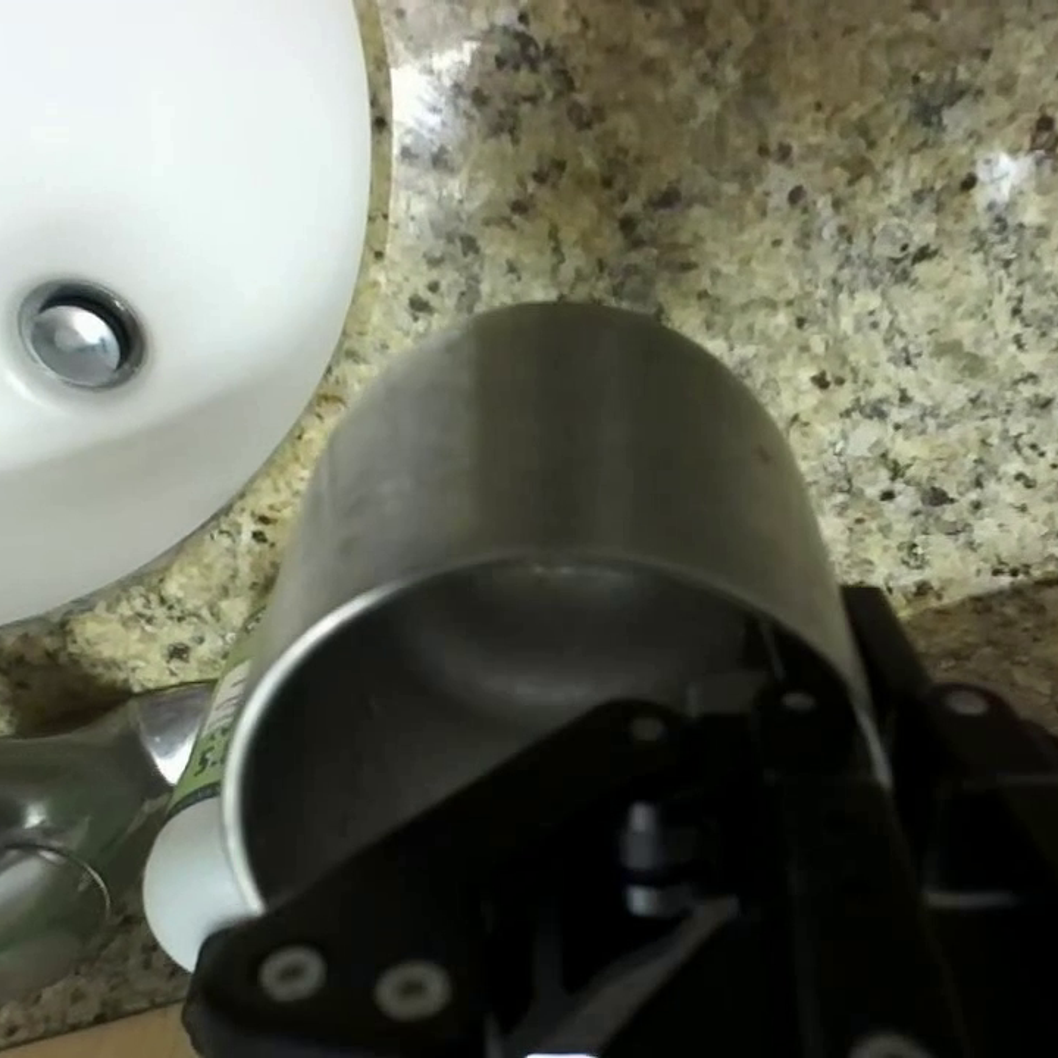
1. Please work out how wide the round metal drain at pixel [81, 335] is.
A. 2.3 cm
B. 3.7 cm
B
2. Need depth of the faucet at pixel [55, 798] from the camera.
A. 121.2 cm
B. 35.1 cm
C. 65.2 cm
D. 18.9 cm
B
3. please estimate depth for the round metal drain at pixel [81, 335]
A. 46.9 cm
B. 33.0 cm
B
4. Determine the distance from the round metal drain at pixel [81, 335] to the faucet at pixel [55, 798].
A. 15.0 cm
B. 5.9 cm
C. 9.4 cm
A
